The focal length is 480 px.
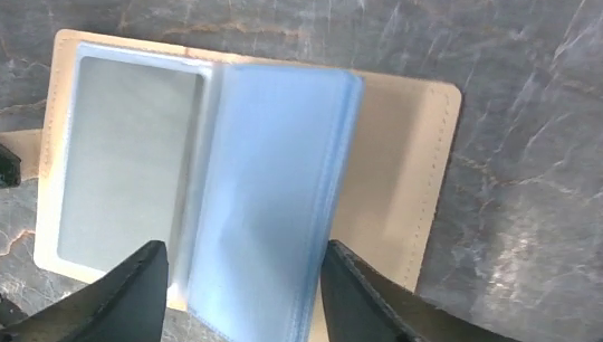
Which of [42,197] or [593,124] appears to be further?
[42,197]

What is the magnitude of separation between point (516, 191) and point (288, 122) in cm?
7.6

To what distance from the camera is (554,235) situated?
157 millimetres

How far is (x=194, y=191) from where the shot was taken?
0.179 m

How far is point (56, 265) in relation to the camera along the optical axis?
0.206 meters

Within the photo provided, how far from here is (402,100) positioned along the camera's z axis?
0.553 feet

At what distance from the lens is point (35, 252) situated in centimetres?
21.1

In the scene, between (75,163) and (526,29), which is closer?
(526,29)

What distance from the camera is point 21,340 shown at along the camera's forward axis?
0.068m

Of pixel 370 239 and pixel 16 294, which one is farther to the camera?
pixel 16 294

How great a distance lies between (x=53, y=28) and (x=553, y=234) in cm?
21.5

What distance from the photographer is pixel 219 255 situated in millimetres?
164

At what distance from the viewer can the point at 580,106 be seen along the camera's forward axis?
0.505ft

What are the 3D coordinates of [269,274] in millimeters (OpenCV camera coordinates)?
(-10, 32, 146)

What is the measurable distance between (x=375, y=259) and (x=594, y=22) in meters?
0.097

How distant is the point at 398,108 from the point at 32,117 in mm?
166

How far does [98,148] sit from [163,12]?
61 mm

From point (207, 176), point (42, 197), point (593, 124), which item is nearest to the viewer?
point (593, 124)

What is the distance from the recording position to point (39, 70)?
214mm

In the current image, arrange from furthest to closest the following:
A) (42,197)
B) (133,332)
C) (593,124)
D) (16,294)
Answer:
(16,294), (42,197), (593,124), (133,332)

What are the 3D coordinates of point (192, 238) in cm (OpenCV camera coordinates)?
(-4.2, 2.6, 18.0)

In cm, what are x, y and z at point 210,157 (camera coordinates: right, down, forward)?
(-3.4, -0.5, 17.5)
